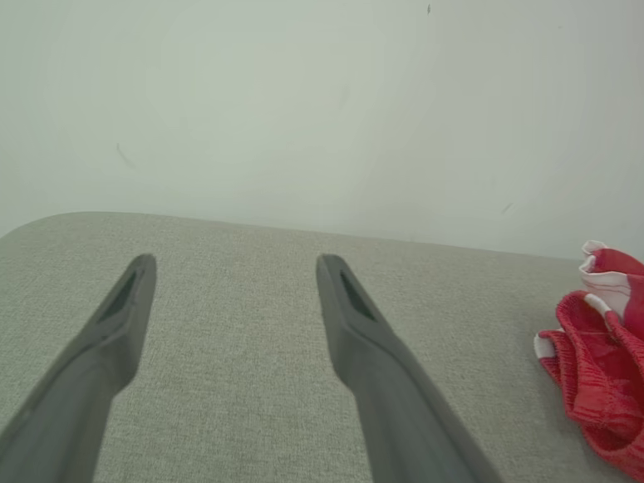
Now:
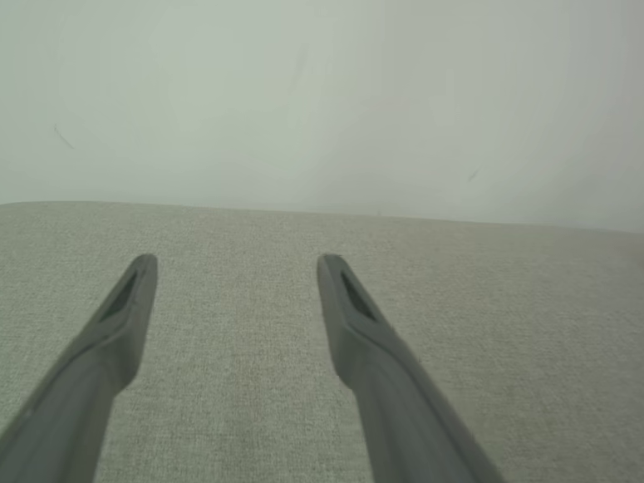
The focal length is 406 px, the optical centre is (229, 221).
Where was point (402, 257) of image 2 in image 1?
[434, 279]
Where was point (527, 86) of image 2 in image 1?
[562, 124]
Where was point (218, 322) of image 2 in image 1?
[266, 324]
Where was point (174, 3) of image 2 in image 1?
[232, 40]
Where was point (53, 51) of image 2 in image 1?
[121, 78]
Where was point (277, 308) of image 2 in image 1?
[318, 315]
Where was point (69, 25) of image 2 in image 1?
[137, 56]
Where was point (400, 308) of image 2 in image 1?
[429, 324]
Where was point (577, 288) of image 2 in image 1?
hidden
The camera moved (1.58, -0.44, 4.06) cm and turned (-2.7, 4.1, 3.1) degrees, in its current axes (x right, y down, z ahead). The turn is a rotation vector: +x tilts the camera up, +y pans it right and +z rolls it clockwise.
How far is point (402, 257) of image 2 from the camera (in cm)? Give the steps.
Match in image 1: (434, 279)
Lens distortion: small
With the camera's turn undone = (434, 279) rotated by (2.7, -4.1, -3.1) degrees = (400, 248)
Parallax in y = 248 - 257 = -9 px, too small to triangulate
Depth by eye ≈ 33.1 cm
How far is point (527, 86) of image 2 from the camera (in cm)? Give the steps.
Match in image 1: (562, 124)
Lens distortion: too large to triangulate
Depth by eye ≈ 49.2 cm
